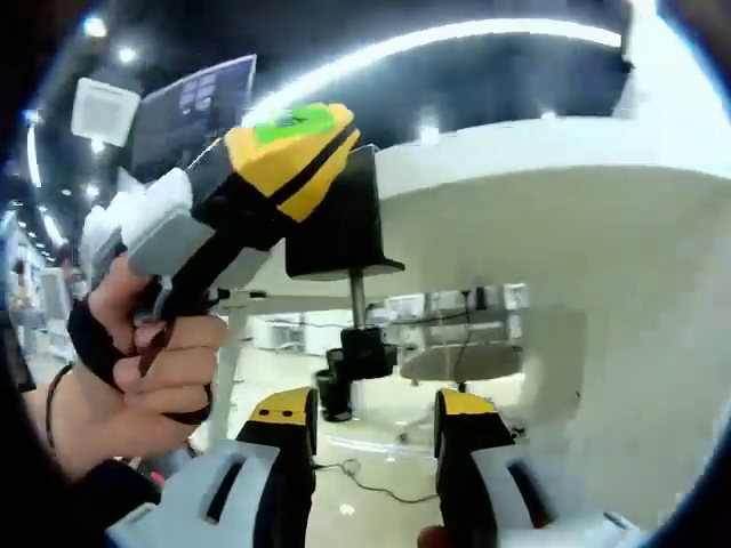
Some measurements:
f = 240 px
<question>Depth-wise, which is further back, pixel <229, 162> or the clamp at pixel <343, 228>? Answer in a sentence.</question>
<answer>Of pixel <229, 162> and the clamp at pixel <343, 228>, the one sitting further away is the clamp at pixel <343, 228>.</answer>
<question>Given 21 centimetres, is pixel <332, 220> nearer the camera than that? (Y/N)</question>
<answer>Y</answer>
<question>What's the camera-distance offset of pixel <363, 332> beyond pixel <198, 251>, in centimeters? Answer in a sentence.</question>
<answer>The front-to-back separation from pixel <198, 251> back to pixel <363, 332> is 3.6 centimetres.</answer>
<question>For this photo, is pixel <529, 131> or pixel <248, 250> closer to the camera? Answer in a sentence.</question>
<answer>Of pixel <529, 131> and pixel <248, 250>, the shallower in depth is pixel <529, 131>.</answer>
